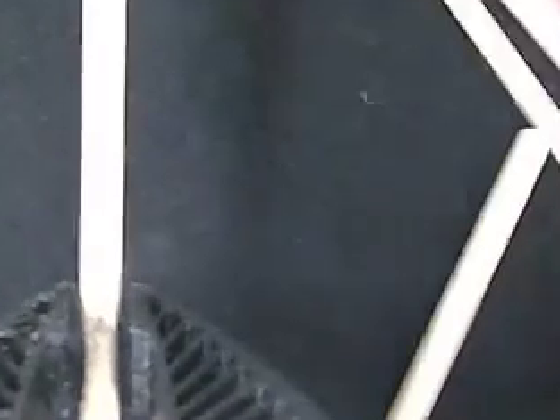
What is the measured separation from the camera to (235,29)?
0.180 metres

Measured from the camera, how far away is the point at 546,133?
19.9cm

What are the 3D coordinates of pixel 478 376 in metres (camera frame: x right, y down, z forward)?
(0.046, 0.039, 0.200)

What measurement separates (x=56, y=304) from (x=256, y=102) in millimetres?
77

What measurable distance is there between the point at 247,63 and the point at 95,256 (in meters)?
0.069

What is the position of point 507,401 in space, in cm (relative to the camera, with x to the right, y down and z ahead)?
(5.3, 4.5, 20.2)

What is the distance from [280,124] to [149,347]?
7.8 centimetres

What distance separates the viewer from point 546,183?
0.201 metres

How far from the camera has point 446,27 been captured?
19.2 cm

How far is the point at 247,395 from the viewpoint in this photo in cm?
10.8

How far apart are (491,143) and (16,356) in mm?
127

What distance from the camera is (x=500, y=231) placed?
7.81 inches

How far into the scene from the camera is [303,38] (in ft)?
0.605

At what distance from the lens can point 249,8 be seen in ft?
0.593
